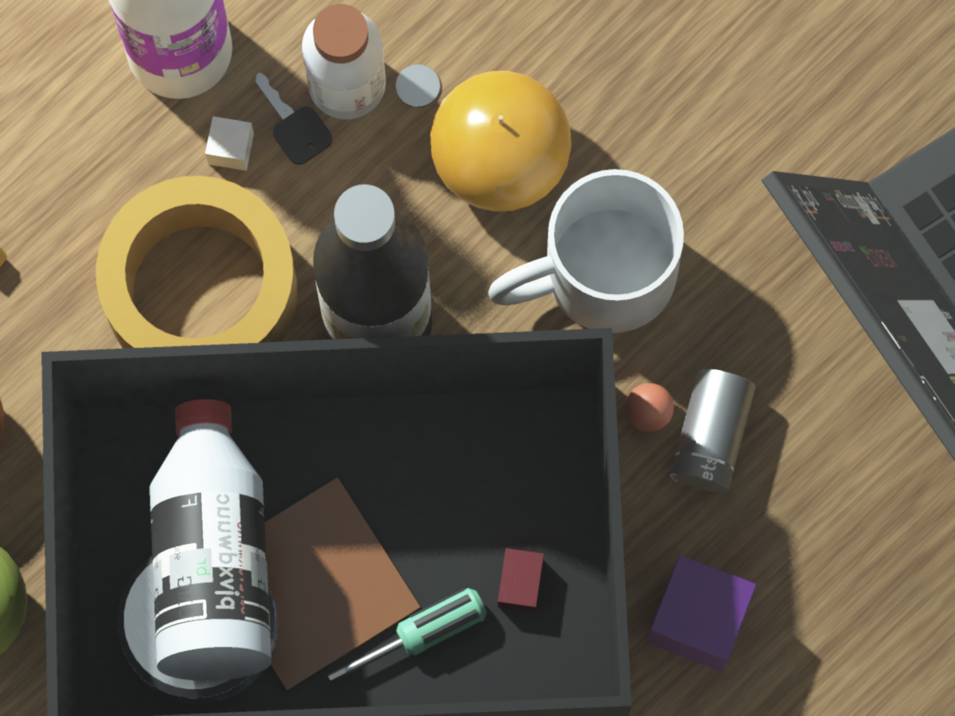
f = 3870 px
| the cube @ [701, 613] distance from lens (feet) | 6.8 |
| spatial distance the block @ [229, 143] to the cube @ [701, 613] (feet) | 1.2 |
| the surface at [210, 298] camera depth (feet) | 7.1 |
